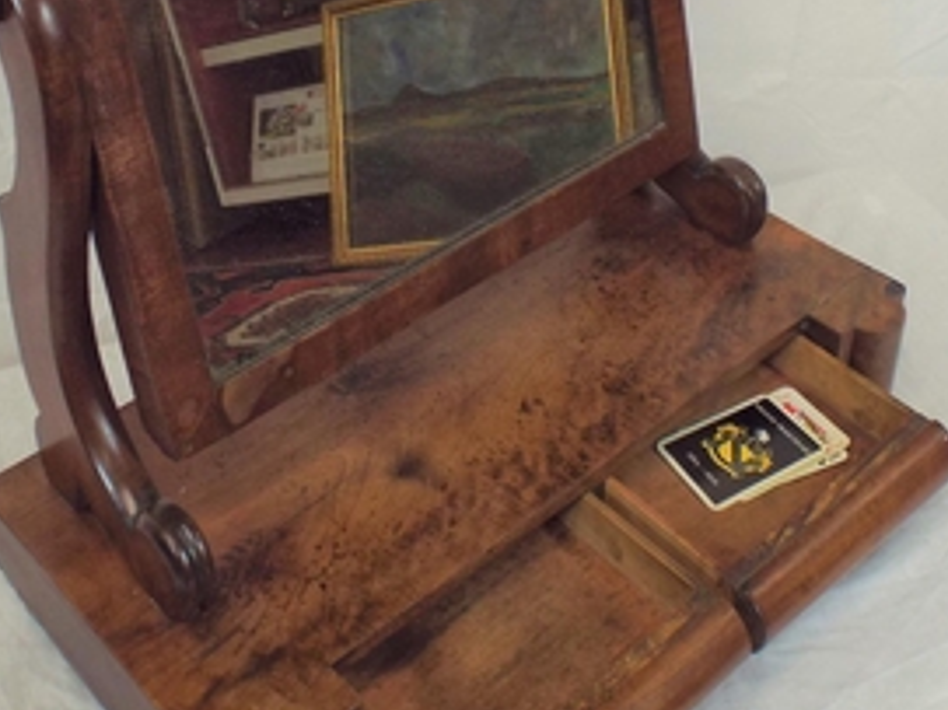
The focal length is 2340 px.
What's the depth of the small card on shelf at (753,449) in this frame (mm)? 1086 mm from the camera.
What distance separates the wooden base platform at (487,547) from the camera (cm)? It's about 101.4 cm away.
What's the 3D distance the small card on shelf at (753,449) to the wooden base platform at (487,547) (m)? Just about 0.148 m.
